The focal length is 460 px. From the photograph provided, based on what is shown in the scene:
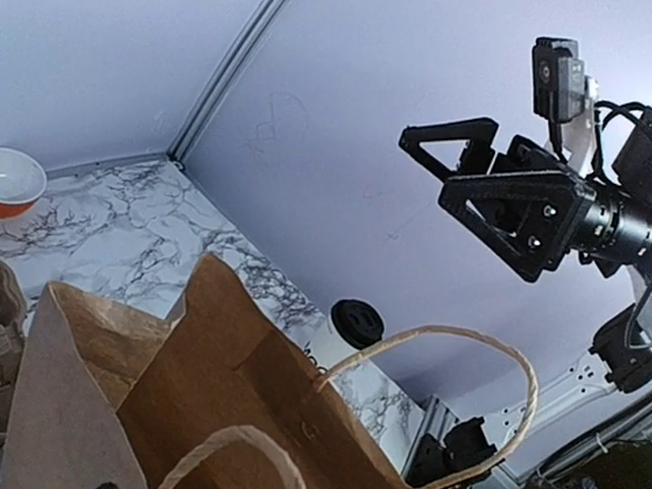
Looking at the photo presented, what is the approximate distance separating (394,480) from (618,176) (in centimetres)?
26.6

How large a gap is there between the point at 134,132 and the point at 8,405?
1.834ft

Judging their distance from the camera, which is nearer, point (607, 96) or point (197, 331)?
point (197, 331)

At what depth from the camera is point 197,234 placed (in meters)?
0.76

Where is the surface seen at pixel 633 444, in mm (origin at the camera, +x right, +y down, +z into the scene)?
(585, 368, 679)

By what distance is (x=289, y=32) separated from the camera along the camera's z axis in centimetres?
79.7

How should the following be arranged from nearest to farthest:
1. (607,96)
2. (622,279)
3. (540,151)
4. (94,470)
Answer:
(94,470) < (540,151) < (607,96) < (622,279)

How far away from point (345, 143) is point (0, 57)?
573 mm

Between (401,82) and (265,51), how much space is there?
0.27 metres

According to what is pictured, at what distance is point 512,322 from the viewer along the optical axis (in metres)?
0.77

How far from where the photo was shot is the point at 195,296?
0.24 m

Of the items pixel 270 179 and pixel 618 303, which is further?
pixel 270 179

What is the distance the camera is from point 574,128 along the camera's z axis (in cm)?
27.0

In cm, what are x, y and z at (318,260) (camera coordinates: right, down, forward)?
(-1.4, 3.1, 88.6)

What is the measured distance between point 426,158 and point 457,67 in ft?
1.50

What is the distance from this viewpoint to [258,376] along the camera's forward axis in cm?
23.6

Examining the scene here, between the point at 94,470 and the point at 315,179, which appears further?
the point at 315,179

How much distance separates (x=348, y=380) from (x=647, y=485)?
9.144 ft

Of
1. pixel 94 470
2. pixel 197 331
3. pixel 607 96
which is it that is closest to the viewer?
pixel 94 470

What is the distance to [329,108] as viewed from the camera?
2.647 ft

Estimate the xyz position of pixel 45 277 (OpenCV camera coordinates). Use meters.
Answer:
(-0.351, 0.037, 0.504)

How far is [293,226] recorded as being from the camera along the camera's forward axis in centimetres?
89.0

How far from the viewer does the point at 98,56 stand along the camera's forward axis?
0.58 metres
